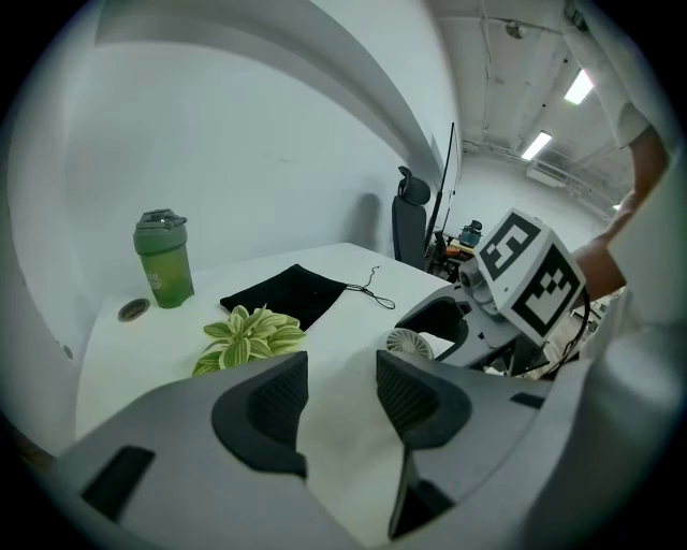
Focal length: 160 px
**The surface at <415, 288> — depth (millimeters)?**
It's about 407 millimeters away.

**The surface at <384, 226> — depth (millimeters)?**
It's about 1156 millimeters away.

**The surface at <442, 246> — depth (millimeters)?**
It's about 2360 millimeters away.

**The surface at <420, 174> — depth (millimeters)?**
It's about 1373 millimeters away.

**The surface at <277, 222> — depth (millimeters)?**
It's about 505 millimeters away.

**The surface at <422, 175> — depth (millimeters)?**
It's about 1425 millimeters away.

